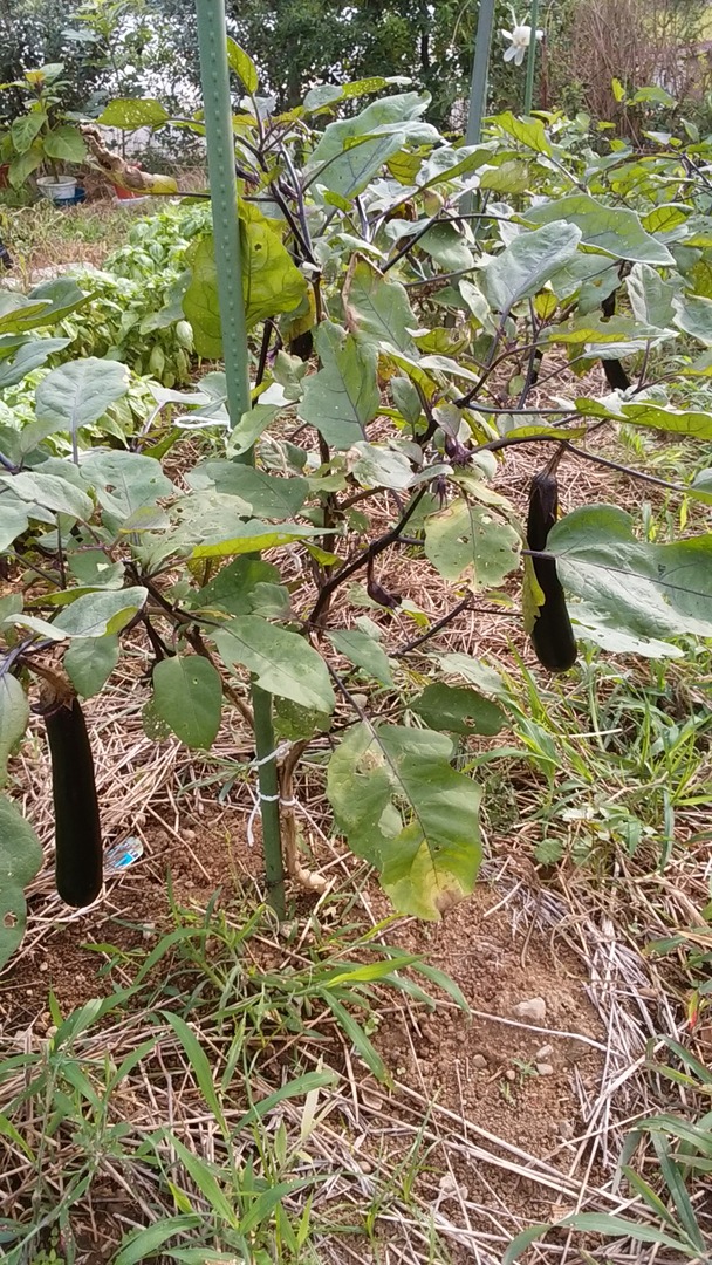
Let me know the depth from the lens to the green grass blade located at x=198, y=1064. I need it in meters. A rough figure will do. 1.16m
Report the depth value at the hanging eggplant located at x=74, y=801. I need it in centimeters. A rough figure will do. 101cm
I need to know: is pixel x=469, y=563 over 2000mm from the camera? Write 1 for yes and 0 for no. 0
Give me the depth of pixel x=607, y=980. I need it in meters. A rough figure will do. 1.40m
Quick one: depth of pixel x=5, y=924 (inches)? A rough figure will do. 34in
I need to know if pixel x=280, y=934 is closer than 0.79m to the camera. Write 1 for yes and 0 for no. 0
